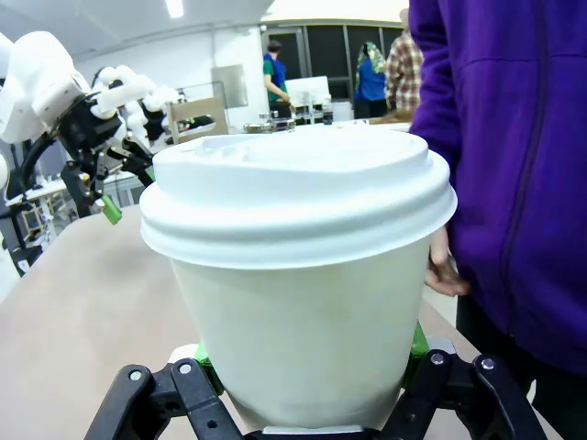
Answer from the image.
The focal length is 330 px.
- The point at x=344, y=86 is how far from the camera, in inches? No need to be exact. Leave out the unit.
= 244
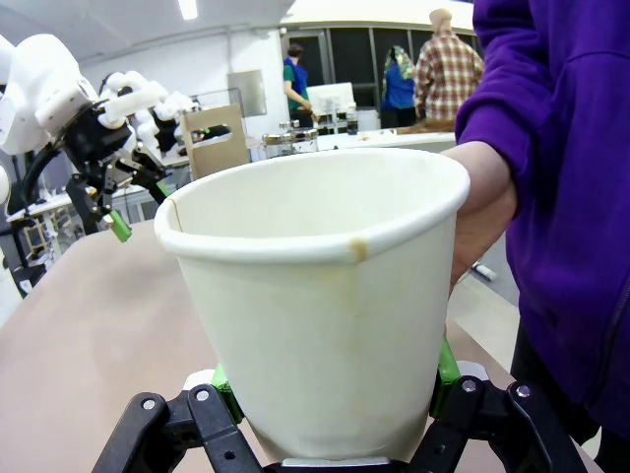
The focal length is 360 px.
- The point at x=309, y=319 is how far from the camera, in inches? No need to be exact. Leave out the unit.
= 3
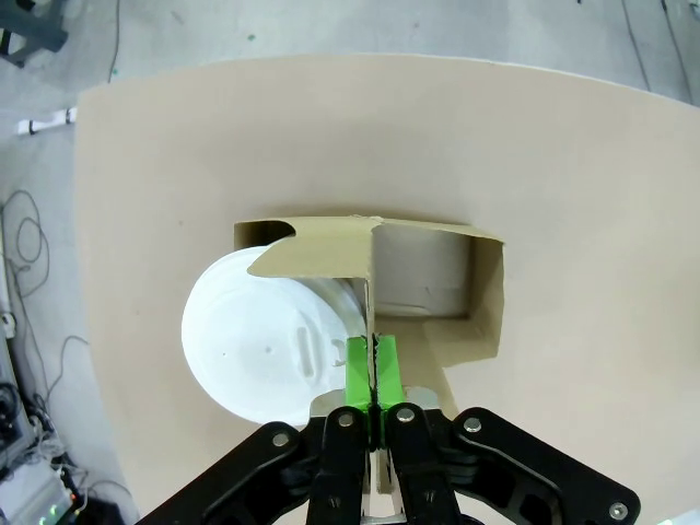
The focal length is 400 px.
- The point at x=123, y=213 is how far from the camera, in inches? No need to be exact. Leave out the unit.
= 14
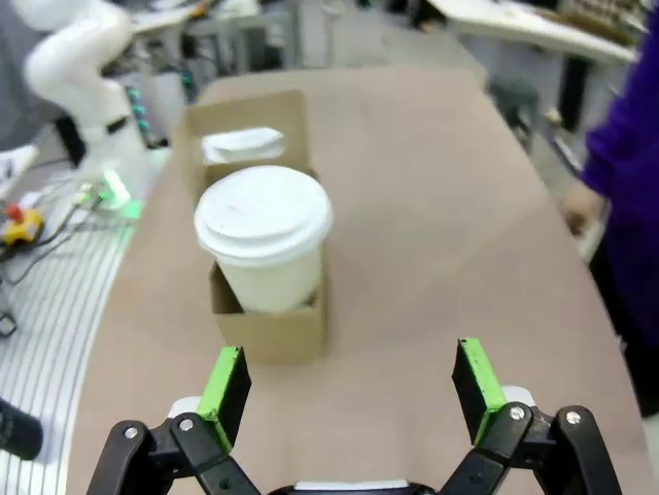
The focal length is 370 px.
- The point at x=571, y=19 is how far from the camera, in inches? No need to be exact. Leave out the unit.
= 51
